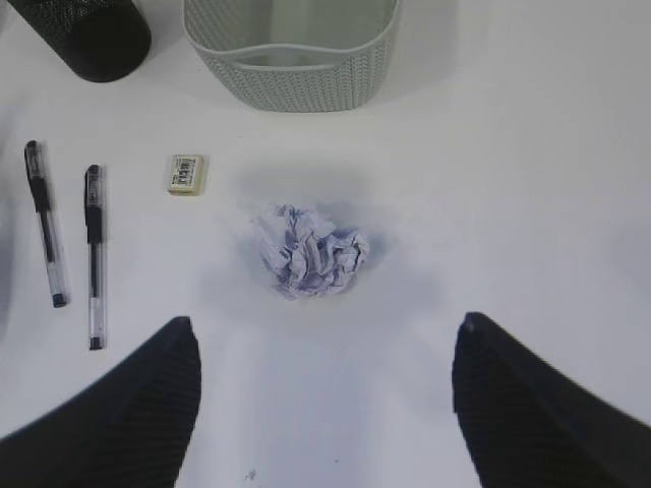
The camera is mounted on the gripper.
Q1. Image-space vertical direction needed to move the green woven basket seen at (290, 61) onto the crumpled waste paper seen at (307, 251): up or down?
A1. Down.

Q2. Does the green woven basket seen at (290, 61) lie to the left of the gripper? Answer yes or no.
A2. Yes.

